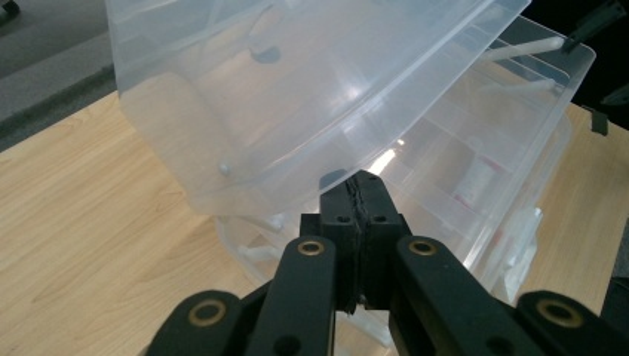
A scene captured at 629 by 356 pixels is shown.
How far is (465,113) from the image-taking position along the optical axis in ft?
1.415

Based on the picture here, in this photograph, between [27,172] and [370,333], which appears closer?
[370,333]

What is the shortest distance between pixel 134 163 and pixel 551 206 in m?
0.493

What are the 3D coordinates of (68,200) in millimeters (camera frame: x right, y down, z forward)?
(-262, 24, 341)

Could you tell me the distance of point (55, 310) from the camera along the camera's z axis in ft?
0.934

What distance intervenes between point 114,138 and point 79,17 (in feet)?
4.805

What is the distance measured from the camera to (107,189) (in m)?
0.352

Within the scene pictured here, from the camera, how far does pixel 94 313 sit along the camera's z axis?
0.286m

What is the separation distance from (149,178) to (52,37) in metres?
1.452

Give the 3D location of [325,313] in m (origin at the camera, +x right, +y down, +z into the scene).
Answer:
(0.002, 0.023, 0.054)

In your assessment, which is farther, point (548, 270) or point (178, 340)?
point (548, 270)

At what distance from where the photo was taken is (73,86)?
1.215 metres

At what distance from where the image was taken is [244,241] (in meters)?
0.332

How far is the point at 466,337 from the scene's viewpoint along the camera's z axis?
49 millimetres

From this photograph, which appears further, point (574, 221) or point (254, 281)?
point (574, 221)

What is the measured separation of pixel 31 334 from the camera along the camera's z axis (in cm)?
27.4

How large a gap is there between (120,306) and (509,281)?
0.343 meters
